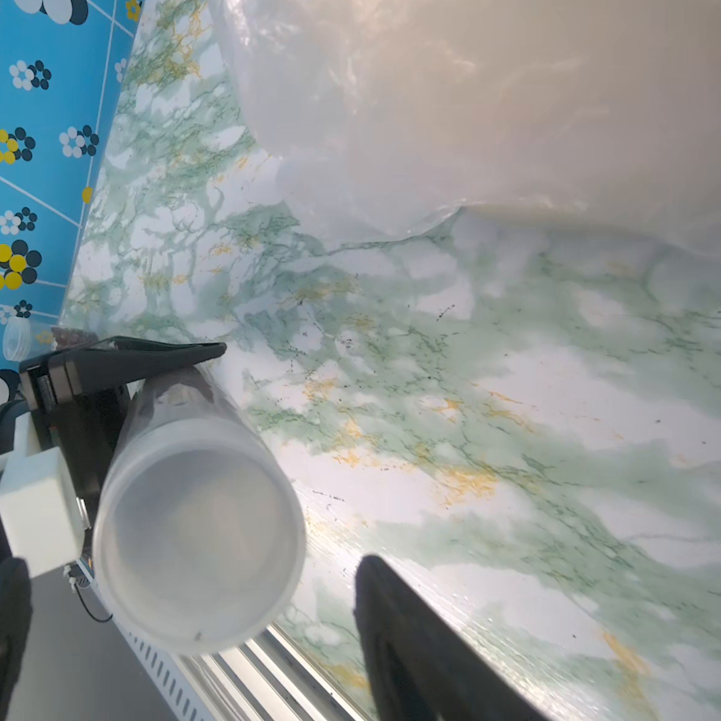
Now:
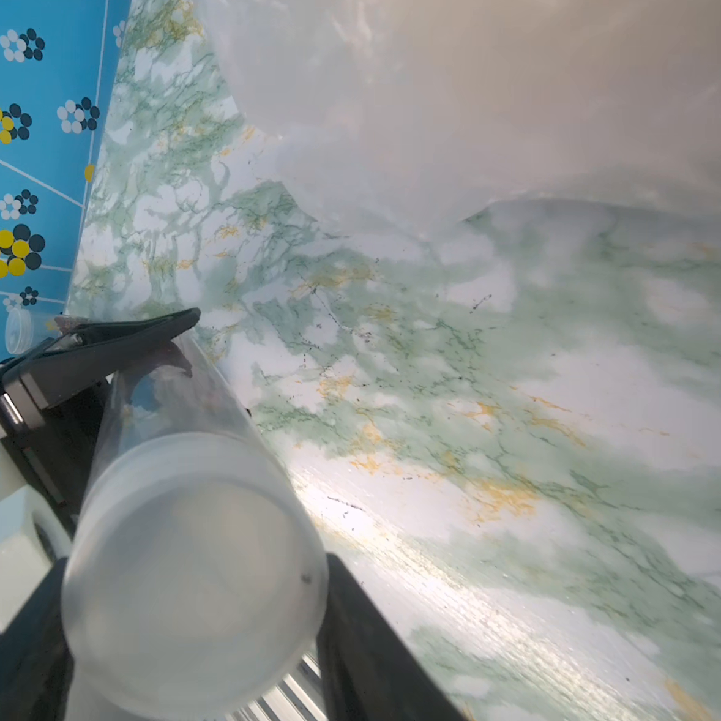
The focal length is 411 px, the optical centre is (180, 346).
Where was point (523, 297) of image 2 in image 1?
[480, 306]
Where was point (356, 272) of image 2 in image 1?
[338, 286]
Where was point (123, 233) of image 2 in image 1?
[120, 250]
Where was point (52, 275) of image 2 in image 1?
[46, 290]
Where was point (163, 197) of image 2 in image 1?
[160, 218]
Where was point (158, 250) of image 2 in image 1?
[154, 266]
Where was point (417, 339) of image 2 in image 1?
[392, 344]
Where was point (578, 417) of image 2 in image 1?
[527, 408]
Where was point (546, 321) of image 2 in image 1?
[499, 327]
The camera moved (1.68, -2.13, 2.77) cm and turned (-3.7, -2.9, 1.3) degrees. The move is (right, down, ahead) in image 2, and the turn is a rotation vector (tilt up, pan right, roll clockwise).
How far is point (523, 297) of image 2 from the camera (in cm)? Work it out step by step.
In image 1: (480, 306)
Lens distortion: small
Corrected for the turn = (480, 306) rotated by (3.7, 2.9, -1.3) degrees = (515, 269)
Disparity in y = 269 - 297 = -28 px
Pixels from centre = 269 - 346 = -77 px
Depth = (focal length × move down - pixels from centre × move ahead) / disparity = (411 × (-2.13) - (-77) × 2.77) / (-28) = (-875.43 - (-213.29)) / (-28) = -662.14 / (-28) = 23.6 cm
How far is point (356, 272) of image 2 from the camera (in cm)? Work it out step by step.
In image 1: (338, 286)
Lens distortion: small
Corrected for the turn = (338, 286) rotated by (3.7, 2.9, -1.3) degrees = (363, 253)
Disparity in y = 253 - 272 = -19 px
Pixels from centre = 253 - 346 = -93 px
Depth = (focal length × move down - pixels from centre × move ahead) / disparity = (411 × (-2.13) - (-93) × 2.77) / (-19) = (-875.43 - (-257.61)) / (-19) = -617.82 / (-19) = 32.5 cm
